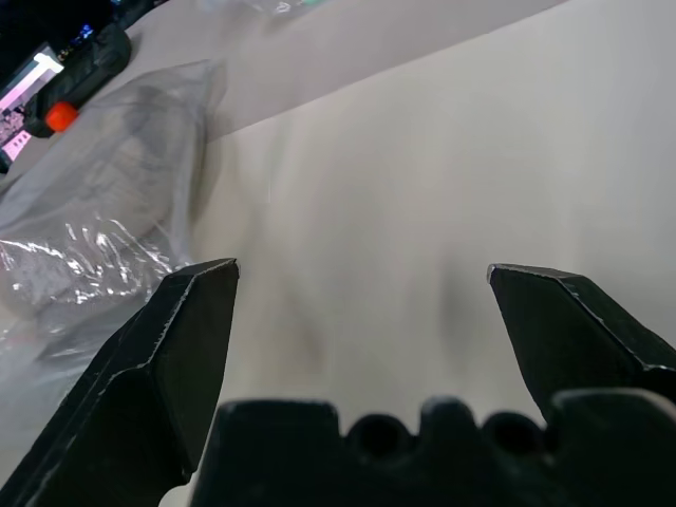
**Question:** What is the depth value of the cap at (143,158) in mm? Roughly is fine.
**Answer:** 294

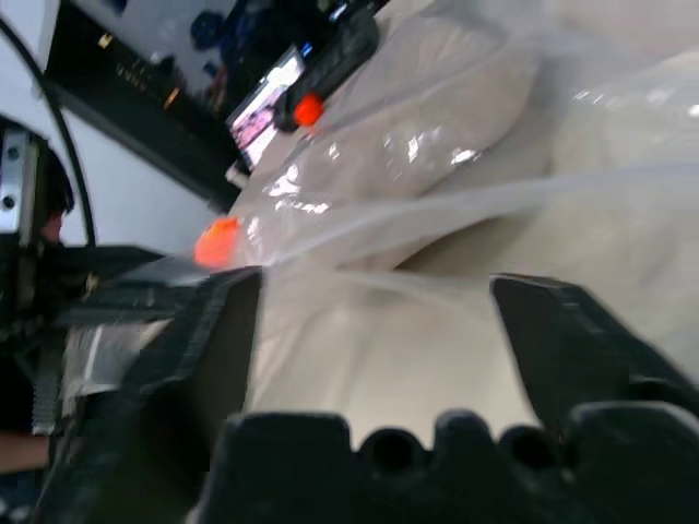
**Question:** What is the depth value of the point at (509,259) in mm? Roughly is fine.
**Answer:** 206

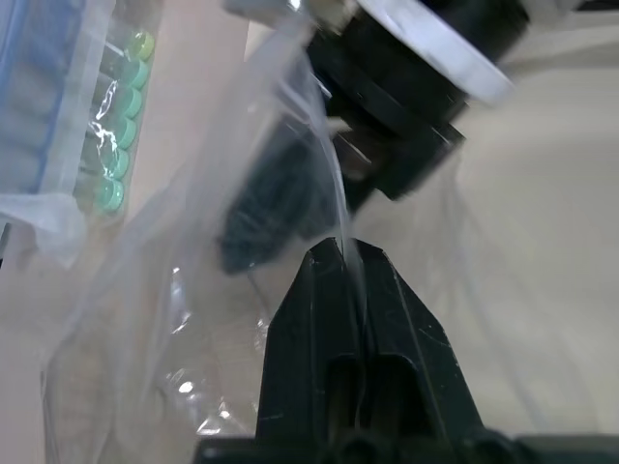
**Question:** What is the depth value of the point at (22,49) in mm? Roughly is fine.
**Answer:** 323

